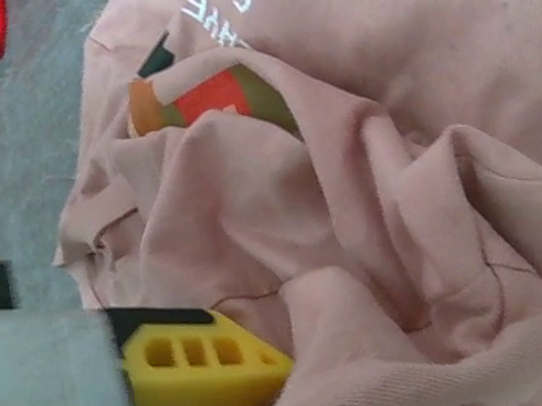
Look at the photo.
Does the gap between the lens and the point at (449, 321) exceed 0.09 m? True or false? True.
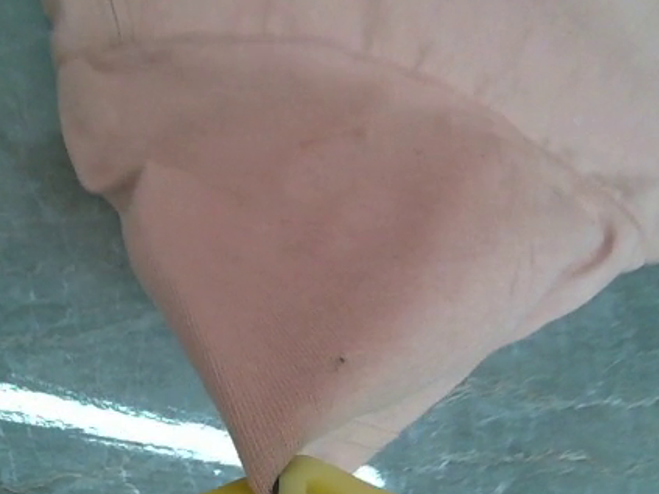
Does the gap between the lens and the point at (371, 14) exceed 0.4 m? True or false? False.
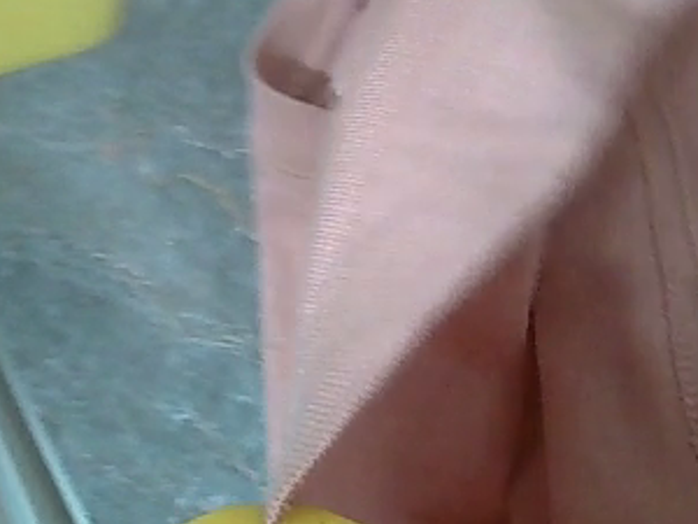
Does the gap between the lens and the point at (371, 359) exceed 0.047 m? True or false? True.
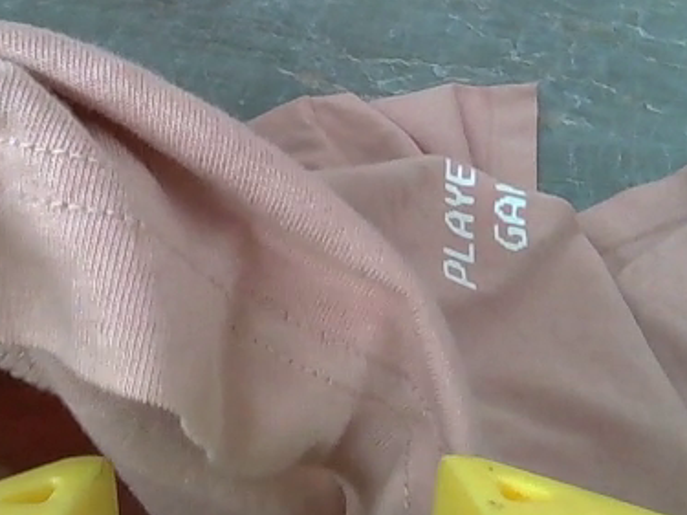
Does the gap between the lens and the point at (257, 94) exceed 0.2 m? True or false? True.
